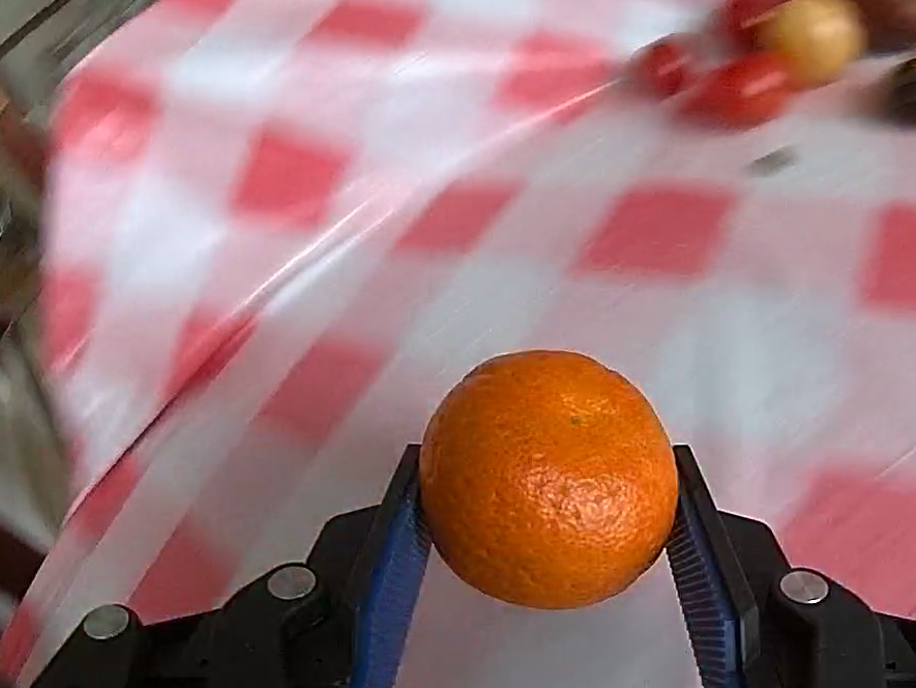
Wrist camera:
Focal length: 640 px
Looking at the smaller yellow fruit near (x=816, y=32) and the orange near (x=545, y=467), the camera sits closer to the orange.
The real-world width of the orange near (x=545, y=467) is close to 4.2 centimetres.
